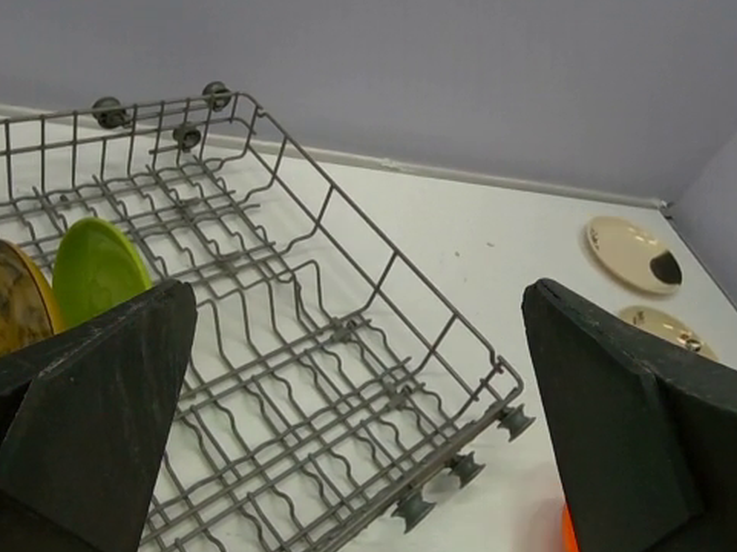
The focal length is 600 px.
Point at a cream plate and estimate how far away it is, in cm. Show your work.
Location: (628, 250)
Endpoints: (588, 226), (679, 283)
Size in the image = √((679 - 588)² + (283 - 226)²) = 107 px
True size ≈ 14.8 cm
Distance = focal length · true size / size in the image = 600 · 14.8 / 107 = 83.0 cm
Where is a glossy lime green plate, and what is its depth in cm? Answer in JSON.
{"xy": [100, 273], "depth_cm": 43.3}
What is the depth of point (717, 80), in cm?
86.8
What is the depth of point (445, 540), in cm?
47.4
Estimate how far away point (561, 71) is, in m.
0.80
